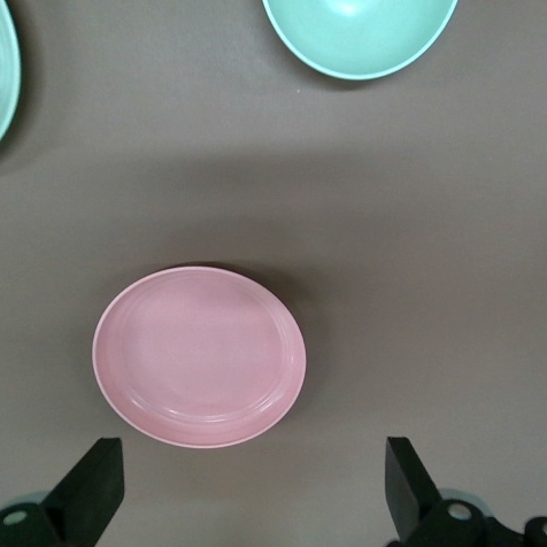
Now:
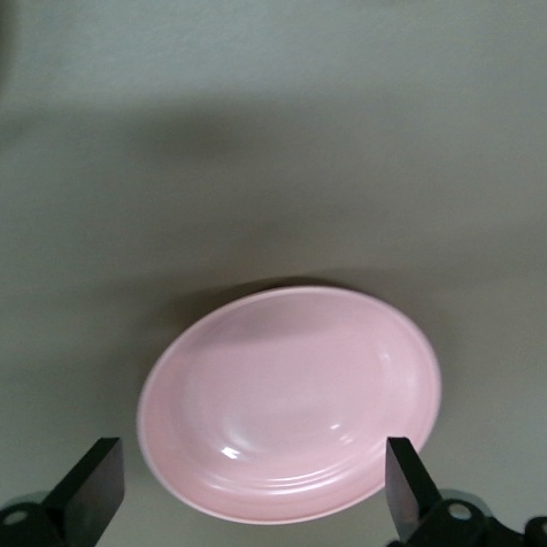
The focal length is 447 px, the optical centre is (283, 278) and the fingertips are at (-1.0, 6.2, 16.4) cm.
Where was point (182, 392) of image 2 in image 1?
[125, 335]
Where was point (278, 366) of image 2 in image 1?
[195, 327]
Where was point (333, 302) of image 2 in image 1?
[238, 286]
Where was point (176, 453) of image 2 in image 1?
[117, 379]
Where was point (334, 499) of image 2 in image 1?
[228, 436]
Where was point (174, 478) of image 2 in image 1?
[115, 398]
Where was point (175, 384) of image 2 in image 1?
[119, 328]
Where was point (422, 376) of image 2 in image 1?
[298, 357]
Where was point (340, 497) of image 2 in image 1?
[232, 435]
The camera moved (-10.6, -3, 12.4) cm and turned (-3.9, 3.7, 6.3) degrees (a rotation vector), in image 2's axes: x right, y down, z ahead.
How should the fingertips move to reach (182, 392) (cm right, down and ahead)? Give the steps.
Match in image 1: (125, 335)
Lens distortion: small
Without the rotation = (125, 335) rotated by (3.9, -3.7, -6.3) degrees = (99, 324)
Disparity in x = 99 - 182 = -83 px
Pixels from centre = 99 - 283 = -184 px
Depth = (focal length × move right - pixels from centre × move ahead) / disparity = (447 × (-10.6) - (-184) × 12.4) / (-83) = (-4738.2 - (-2281.6)) / (-83) = -2456.6 / (-83) = 29.6 cm
Right of the camera = (x - centre x) × depth / focal length = (182 - 283) × 29.6 / 447 = -6.7 cm
Down from the camera = (y - centre y) × depth / focal length = (392 - 278) × 29.6 / 447 = 7.5 cm
Offset = (right, down, depth) - fingertips = (-6.7, 7.5, 29.6) - (-1.0, 6.2, 16.4) = (-5.7, 1.3, 13.2) cm
Between the fingers? no
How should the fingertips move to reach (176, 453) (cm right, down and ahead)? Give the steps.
Match in image 1: (117, 379)
Lens distortion: small
Without the rotation = (117, 379) rotated by (3.9, -3.7, -6.3) degrees = (97, 369)
Disparity in y = 369 - 453 = -84 px
Pixels from centre = 369 - 278 = 91 px
Depth = (focal length × move down - pixels from centre × move ahead) / disparity = (447 × (-3) - 91 × 12.4) / (-84) = (-1341 - 1128.4) / (-84) = -2469.4 / (-84) = 29.4 cm
Right of the camera = (x - centre x) × depth / focal length = (176 - 283) × 29.4 / 447 = -7.0 cm
Down from the camera = (y - centre y) × depth / focal length = (453 - 278) × 29.4 / 447 = 11.5 cm
Offset = (right, down, depth) - fingertips = (-7.0, 11.5, 29.4) - (-1.0, 6.2, 16.4) = (-6.0, 5.3, 13.0) cm
Between the fingers? no
